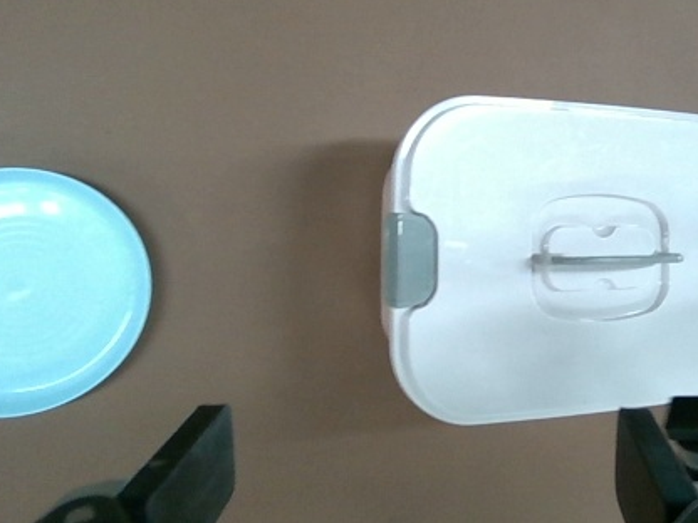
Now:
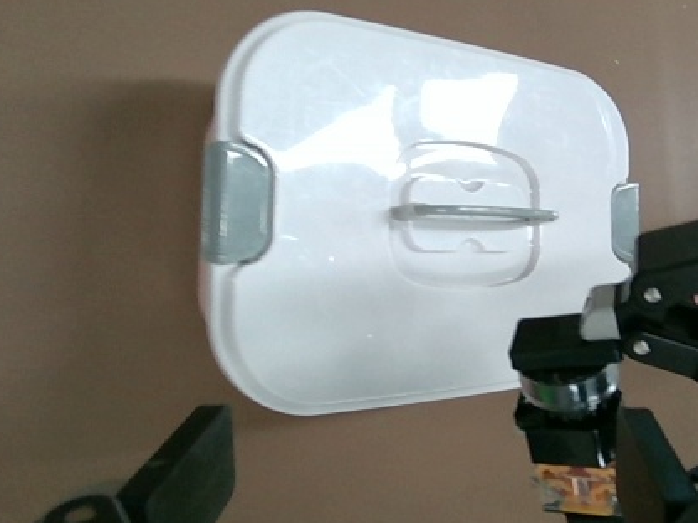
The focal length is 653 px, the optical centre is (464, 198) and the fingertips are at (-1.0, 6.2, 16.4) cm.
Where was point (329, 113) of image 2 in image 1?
[480, 182]
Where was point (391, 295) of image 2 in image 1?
[534, 328]
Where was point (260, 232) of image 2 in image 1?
[427, 283]
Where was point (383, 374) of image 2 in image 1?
[529, 393]
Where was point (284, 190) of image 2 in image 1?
[445, 248]
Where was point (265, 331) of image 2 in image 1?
[433, 359]
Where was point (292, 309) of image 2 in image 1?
[454, 341]
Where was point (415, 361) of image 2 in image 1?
[555, 381]
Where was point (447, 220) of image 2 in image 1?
[582, 265]
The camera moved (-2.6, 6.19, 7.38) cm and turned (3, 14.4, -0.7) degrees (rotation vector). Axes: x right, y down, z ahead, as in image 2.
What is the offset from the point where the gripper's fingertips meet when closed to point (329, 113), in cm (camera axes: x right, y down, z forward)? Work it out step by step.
In image 1: (480, 182)
Lens distortion: small
Without the rotation = (480, 182) rotated by (-3, -14.4, 0.7) degrees = (313, 216)
Parallax in y = 216 - 113 = 103 px
Pixels from centre = 216 - 198 = 18 px
Depth = (focal length * move down - pixels from centre * move ahead) / parallax = (653 * 6.19 - 18 * 7.38) / 103 = (4042.07 - 132.84) / 103 = 3909.23 / 103 = 38.0 cm
Right of the camera = (x - centre x) * depth / focal length = (329 - 464) * 38.0 / 653 = -7.9 cm
Down from the camera = (y - centre y) * depth / focal length = (113 - 198) * 38.0 / 653 = -4.9 cm
From the fingertips = (right, down, depth) - fingertips = (-7.9, -4.9, 38.0) - (-1.0, 6.2, 16.4) = (-6.9, -11.1, 21.6) cm
Between the fingers? no
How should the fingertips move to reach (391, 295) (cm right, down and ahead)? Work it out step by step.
In image 1: (534, 328)
Lens distortion: small
Without the rotation = (534, 328) rotated by (-3, -14.4, 0.7) degrees = (367, 365)
Parallax in y = 365 - 295 = 70 px
Pixels from centre = 365 - 198 = 167 px
Depth = (focal length * move down - pixels from centre * move ahead) / parallax = (653 * 6.19 - 167 * 7.38) / 70 = (4042.07 - 1232.46) / 70 = 2809.61 / 70 = 40.1 cm
Right of the camera = (x - centre x) * depth / focal length = (391 - 464) * 40.1 / 653 = -4.5 cm
Down from the camera = (y - centre y) * depth / focal length = (295 - 198) * 40.1 / 653 = 6.0 cm
From the fingertips = (right, down, depth) - fingertips = (-4.5, 6.0, 40.1) - (-1.0, 6.2, 16.4) = (-3.5, -0.2, 23.7) cm
Between the fingers? no
